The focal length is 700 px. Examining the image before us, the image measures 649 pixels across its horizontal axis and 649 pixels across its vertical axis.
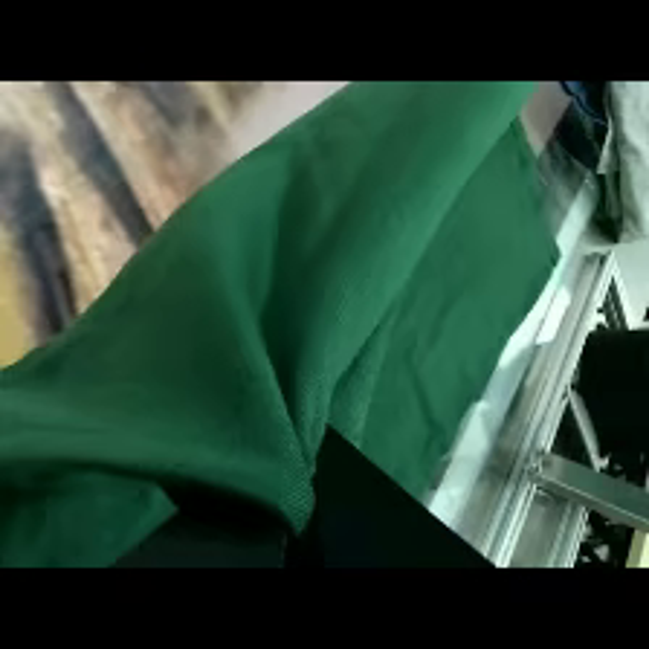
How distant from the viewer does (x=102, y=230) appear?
33.8 centimetres

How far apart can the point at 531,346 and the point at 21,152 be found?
0.543m

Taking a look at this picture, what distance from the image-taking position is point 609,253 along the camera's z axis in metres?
0.874

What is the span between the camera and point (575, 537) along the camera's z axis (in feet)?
2.410

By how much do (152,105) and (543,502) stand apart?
0.554 metres

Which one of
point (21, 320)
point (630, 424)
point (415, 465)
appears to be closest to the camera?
point (21, 320)

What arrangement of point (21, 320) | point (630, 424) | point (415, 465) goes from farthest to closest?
point (630, 424) > point (415, 465) > point (21, 320)

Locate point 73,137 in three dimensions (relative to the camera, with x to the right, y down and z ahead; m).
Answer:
(-0.108, -0.094, 0.329)

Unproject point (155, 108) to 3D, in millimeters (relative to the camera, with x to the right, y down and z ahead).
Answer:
(-77, -120, 366)

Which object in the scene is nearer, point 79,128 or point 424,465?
point 79,128

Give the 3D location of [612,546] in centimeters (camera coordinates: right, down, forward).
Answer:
(37.8, 25.6, 84.6)

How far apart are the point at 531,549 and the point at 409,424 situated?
0.253m

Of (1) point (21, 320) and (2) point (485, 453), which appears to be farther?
(2) point (485, 453)

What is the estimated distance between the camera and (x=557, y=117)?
0.820 metres

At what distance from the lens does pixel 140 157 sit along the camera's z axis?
35.7 centimetres

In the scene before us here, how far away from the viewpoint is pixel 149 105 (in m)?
0.363

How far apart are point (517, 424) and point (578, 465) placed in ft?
0.227

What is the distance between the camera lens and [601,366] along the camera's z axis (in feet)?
2.426

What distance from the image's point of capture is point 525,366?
2.283ft

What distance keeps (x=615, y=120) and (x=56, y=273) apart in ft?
2.377

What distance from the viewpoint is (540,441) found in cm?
67.8

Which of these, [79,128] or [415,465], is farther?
[415,465]

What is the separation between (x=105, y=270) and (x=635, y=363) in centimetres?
58.0
